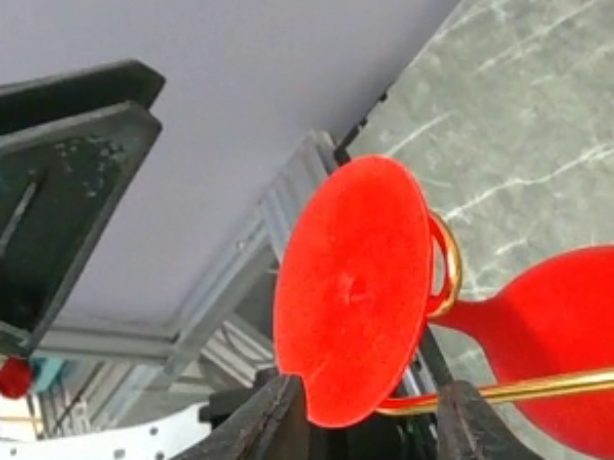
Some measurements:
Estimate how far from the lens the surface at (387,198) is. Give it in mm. about 212 mm
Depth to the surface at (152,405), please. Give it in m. about 0.920 m
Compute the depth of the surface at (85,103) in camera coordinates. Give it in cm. about 29.2 cm
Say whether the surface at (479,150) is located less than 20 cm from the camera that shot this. no
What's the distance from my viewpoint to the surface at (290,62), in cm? about 67.3 cm
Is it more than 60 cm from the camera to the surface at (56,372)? yes
